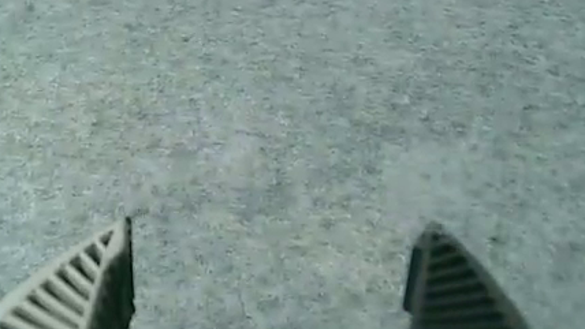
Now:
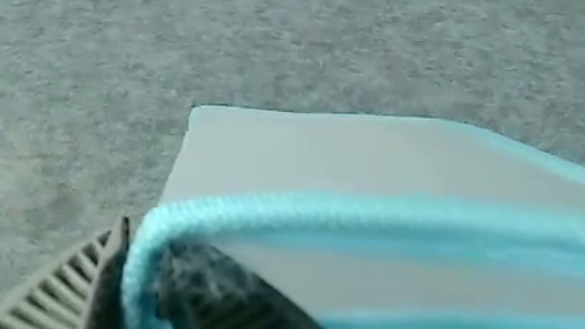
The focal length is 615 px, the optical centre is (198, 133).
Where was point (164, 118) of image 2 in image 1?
[391, 124]
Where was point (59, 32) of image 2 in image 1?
[290, 7]
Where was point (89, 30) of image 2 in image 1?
[319, 11]
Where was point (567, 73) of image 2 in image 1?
out of view
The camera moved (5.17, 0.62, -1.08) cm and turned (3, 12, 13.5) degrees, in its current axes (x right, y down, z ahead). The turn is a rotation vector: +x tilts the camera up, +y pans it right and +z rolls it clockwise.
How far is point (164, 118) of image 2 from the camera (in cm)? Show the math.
Match in image 1: (391, 124)
Lens distortion: small
Without the rotation = (391, 124) rotated by (-3, -12, -13.5) degrees = (254, 128)
Parallax in x = 254 − 164 = 90 px
Pixels from centre = 254 − 198 = 56 px
Depth = (focal length × move right − pixels from centre × move ahead) ÷ parallax = (615 × 5.17 − 56 × (-1.08)) ÷ 90 = (3179.55 − (-60.48)) ÷ 90 = 3240.03 ÷ 90 = 36.0 cm
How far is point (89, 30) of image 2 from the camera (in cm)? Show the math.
Match in image 1: (319, 11)
Lens distortion: small
Without the rotation = (319, 11) rotated by (-3, -12, -13.5) degrees = (162, 36)
Parallax in x = 162 − 89 = 73 px
Pixels from centre = 162 − 198 = -36 px
Depth = (focal length × move right − pixels from centre × move ahead) ÷ parallax = (615 × 5.17 − (-36) × (-1.08)) ÷ 73 = (3179.55 − 38.88) ÷ 73 = 3140.67 ÷ 73 = 43.0 cm
